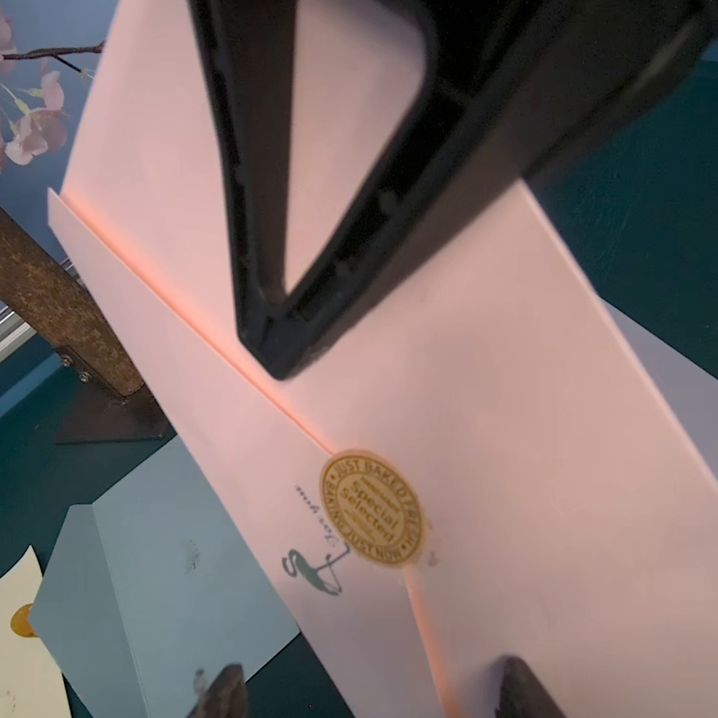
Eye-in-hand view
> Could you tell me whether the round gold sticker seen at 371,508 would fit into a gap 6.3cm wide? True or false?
True
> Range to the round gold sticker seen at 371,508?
About 10.9cm
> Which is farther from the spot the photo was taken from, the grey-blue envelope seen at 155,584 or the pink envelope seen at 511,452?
The grey-blue envelope
